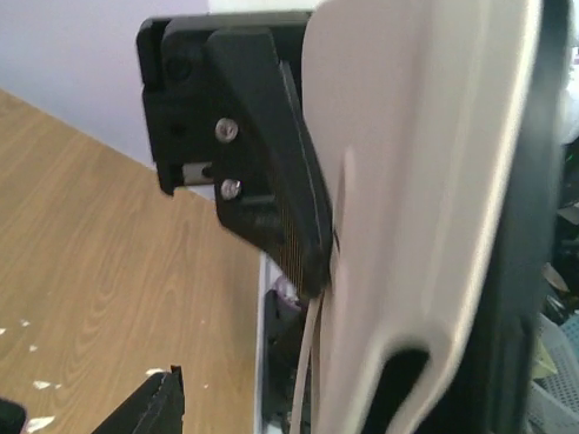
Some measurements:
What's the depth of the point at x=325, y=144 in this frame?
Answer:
0.102 meters
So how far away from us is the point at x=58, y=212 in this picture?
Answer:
0.526 meters
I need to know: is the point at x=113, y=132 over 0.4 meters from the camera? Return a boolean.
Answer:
true
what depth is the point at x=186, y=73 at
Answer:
0.143 meters
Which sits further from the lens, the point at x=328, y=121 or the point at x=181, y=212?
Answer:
the point at x=181, y=212
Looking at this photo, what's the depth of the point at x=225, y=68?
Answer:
0.126 meters
